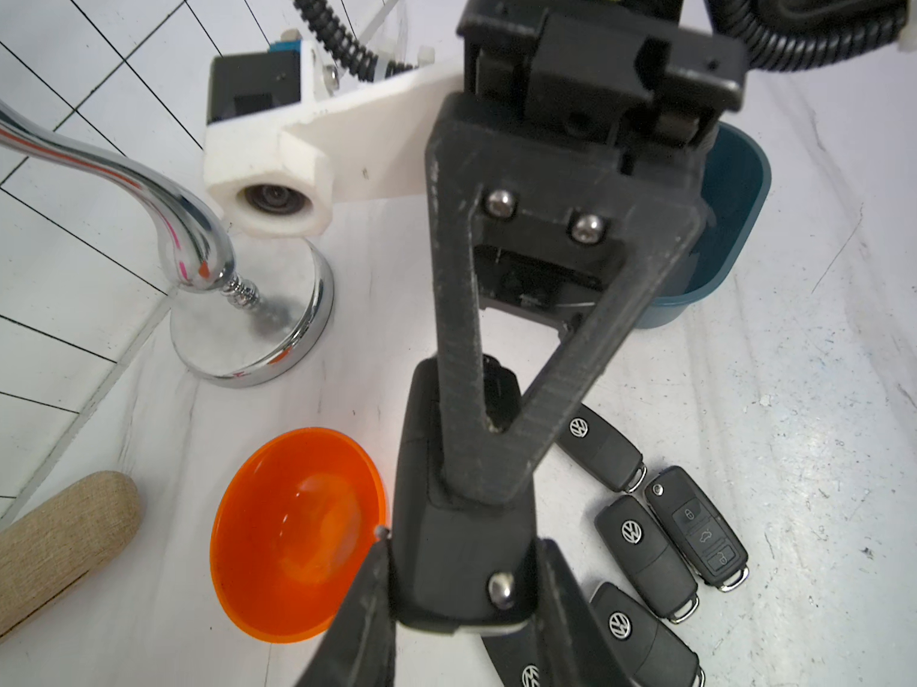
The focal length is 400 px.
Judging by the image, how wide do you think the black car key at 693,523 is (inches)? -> Around 1.3 in, I'd say.
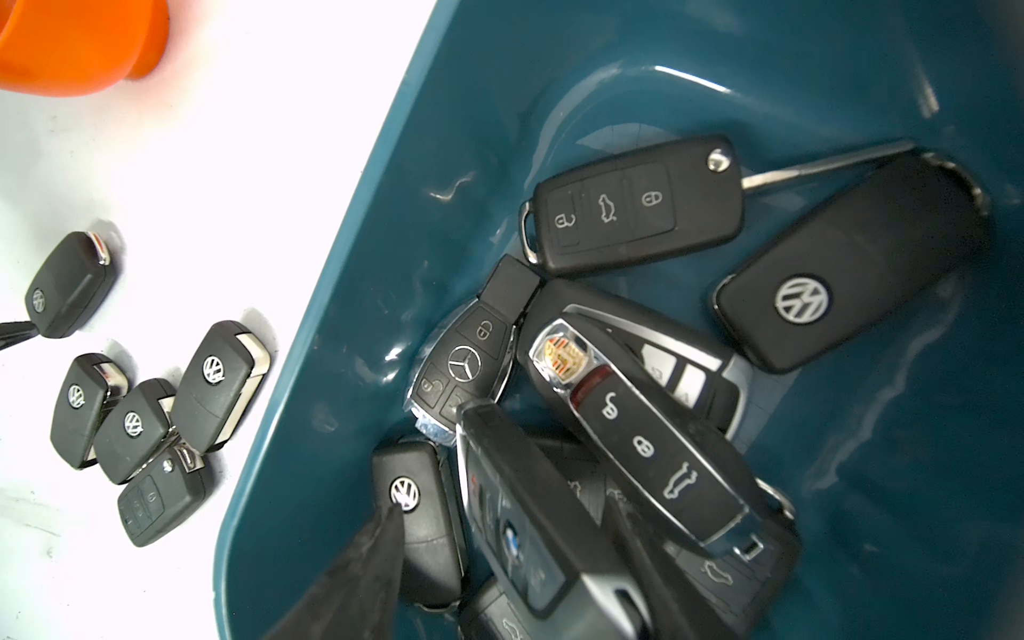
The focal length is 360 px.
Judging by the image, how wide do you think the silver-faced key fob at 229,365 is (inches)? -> Around 1.3 in, I'd say.
